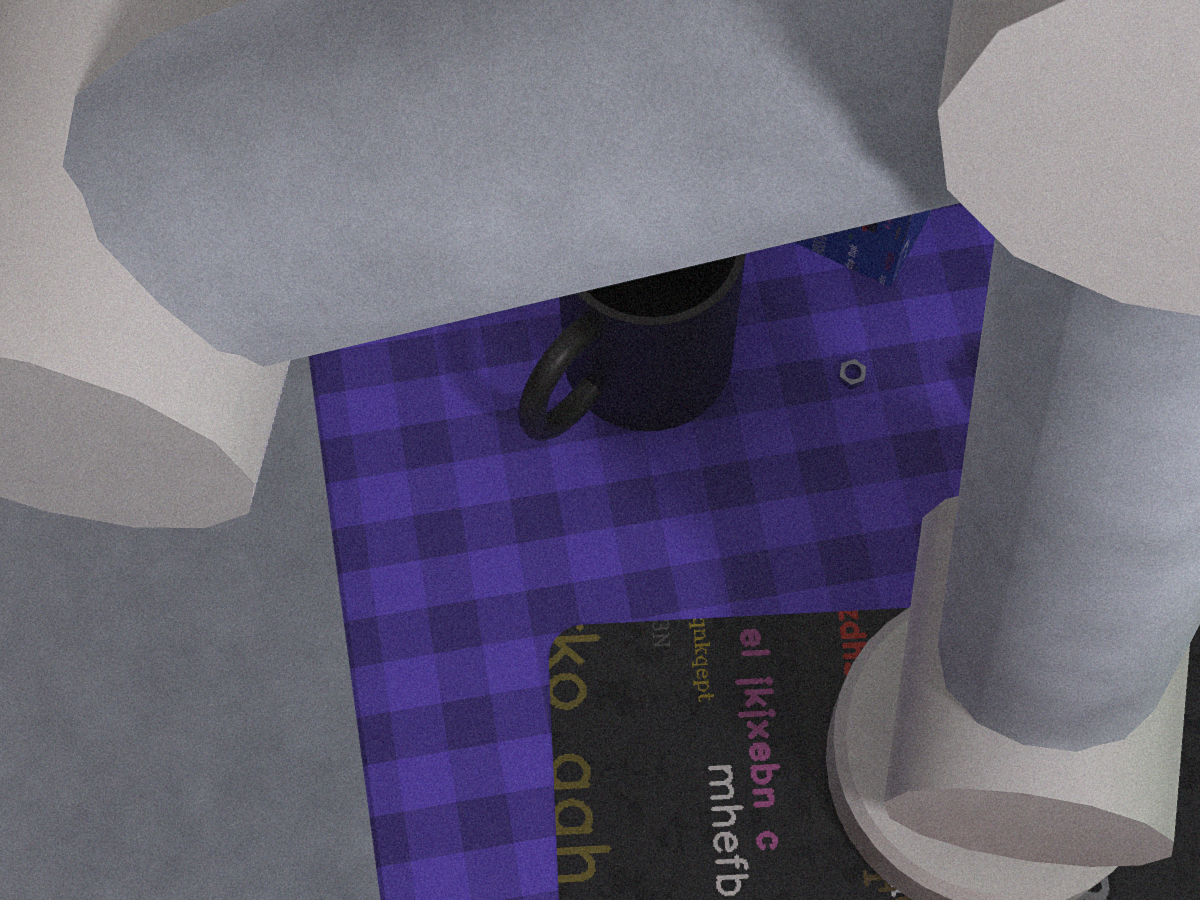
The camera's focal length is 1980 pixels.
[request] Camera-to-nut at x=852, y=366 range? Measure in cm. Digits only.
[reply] 77.2
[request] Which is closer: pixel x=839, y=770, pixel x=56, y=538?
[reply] pixel x=839, y=770
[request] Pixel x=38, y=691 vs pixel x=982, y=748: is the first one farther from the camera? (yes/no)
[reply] Yes.
